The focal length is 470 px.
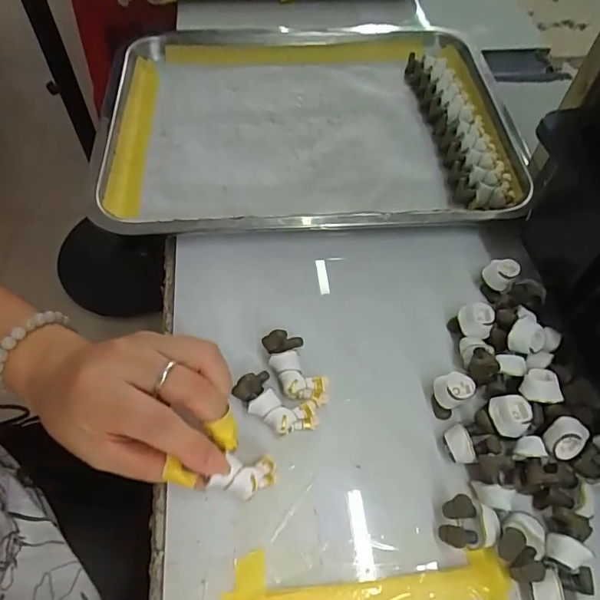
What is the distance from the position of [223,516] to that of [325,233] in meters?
0.198

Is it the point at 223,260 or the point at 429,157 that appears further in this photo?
the point at 429,157

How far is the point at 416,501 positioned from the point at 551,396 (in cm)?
9.6

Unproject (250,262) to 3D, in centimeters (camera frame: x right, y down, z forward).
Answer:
(-3.7, -2.7, 34.8)

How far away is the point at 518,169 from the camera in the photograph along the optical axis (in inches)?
15.35

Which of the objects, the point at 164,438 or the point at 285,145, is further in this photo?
the point at 285,145

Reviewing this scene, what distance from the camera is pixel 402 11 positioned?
0.529 m

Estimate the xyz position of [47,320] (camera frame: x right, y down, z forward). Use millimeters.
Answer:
(-157, 13, 294)

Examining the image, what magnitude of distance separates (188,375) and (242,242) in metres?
0.140

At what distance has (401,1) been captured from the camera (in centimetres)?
52.2

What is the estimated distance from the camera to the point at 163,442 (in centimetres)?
21.8

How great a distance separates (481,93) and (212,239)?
28.3cm

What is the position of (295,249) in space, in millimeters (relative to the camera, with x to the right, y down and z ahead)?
(-3, -37, 350)

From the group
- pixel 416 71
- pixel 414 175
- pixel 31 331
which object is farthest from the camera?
pixel 416 71

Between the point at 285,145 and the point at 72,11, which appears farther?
the point at 72,11

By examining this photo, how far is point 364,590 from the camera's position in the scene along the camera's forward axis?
0.235 m

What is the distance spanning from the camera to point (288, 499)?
260 mm

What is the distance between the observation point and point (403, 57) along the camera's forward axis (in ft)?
1.510

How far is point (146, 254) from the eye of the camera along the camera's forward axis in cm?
138.1

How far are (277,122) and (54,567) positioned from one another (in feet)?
1.236

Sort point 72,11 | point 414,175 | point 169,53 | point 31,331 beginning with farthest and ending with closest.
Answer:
point 72,11 → point 169,53 → point 414,175 → point 31,331

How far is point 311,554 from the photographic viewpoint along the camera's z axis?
0.246 meters

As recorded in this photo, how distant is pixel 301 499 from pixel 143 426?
10.0 centimetres
